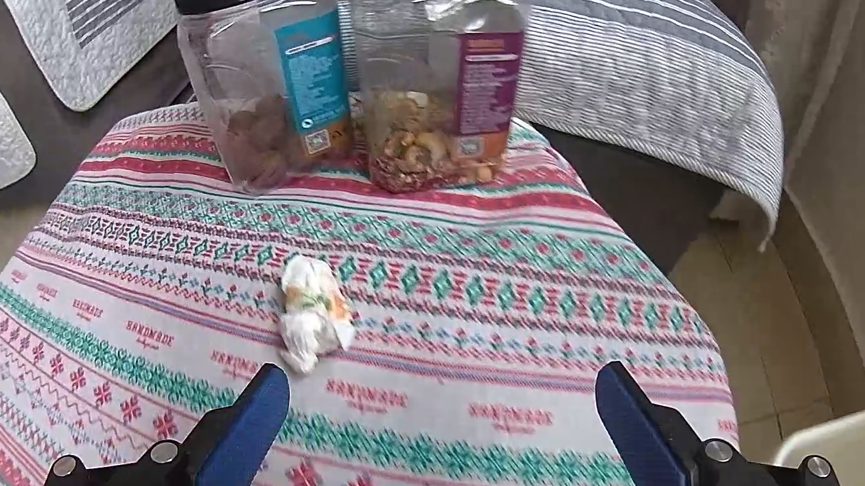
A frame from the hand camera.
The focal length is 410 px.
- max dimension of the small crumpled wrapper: 5 cm.
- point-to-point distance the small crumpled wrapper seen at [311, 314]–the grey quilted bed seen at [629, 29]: 30 cm.
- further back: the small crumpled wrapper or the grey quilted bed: The grey quilted bed.
